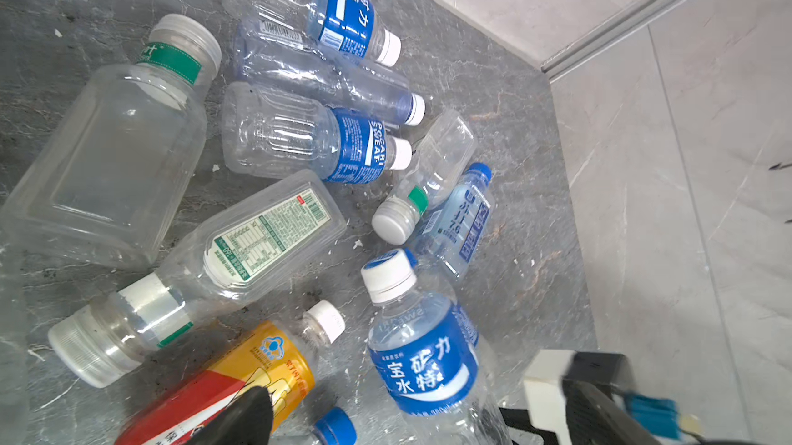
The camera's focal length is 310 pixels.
<question>Can you estimate how wide the white cap seen at column 389, row 275 actually is?
A: 6 cm
B: 3 cm
C: 2 cm
D: 10 cm</question>
<answer>B: 3 cm</answer>
<question>What depth would a depth sensor at the camera report for the white cap seen at column 389, row 275?
A: 13 cm
B: 19 cm</question>
<answer>B: 19 cm</answer>
